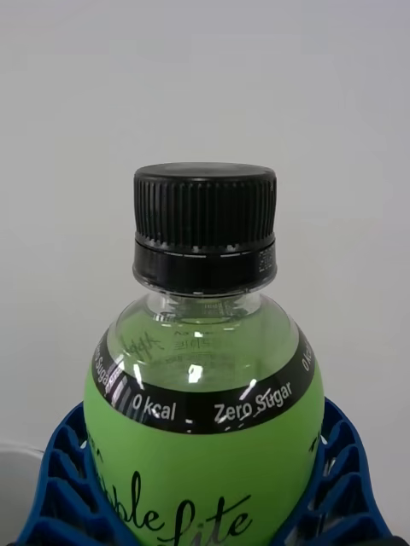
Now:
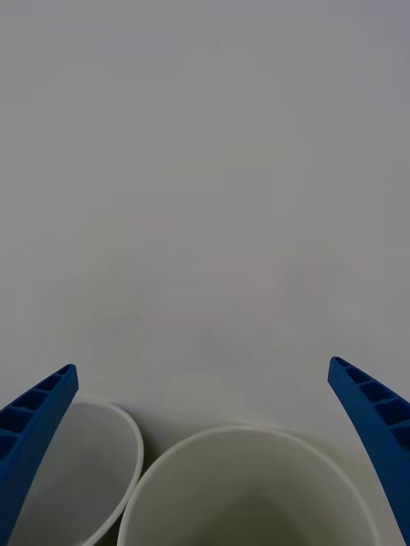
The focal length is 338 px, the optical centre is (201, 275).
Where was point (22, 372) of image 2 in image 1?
out of view
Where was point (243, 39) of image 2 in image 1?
out of view
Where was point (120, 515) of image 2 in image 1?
out of view
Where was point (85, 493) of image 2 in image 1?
out of view
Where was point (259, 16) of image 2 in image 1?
out of view
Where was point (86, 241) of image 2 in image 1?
out of view
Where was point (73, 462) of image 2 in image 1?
out of view
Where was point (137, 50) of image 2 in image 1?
out of view
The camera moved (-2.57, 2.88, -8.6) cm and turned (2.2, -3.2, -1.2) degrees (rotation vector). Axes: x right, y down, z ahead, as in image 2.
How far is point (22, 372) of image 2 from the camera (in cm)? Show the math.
In image 1: out of view, so can't triangulate
Depth ≈ 45.0 cm
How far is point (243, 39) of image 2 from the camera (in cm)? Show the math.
In image 1: out of view, so can't triangulate
Depth ≈ 28.0 cm
